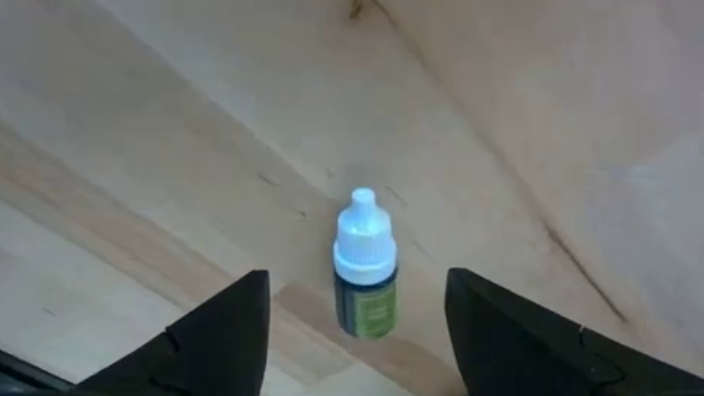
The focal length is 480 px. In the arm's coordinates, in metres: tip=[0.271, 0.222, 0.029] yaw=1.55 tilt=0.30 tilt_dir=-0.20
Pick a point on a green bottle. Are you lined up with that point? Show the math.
Green bottle: at (366, 266)
Spot straight below the gripper: (366, 232)
Offset right in the image ~ 0.000 m
Offset up in the image ~ -0.009 m
Image right, in the arm's axes = (cos(yaw), sin(yaw)) = (cos(1.55), sin(1.55)) = (0.021, 1.000)
Image up, in the arm's axes = (-sin(yaw), cos(yaw)) = (-1.000, 0.021)
Move = offset right * image right + offset up * image up = 0.000 * (0.021, 1.000) + (-0.009) * (-1.000, 0.021) = (0.009, 0.000) m
New position = tip + move = (0.271, 0.222) + (0.009, 0.000) = (0.280, 0.222) m
Distance to move = sqrt(0.009**2 + 0.000**2) = 0.009 m
Lined up (within 0.02 m)? 0.009 < 0.02, so yes
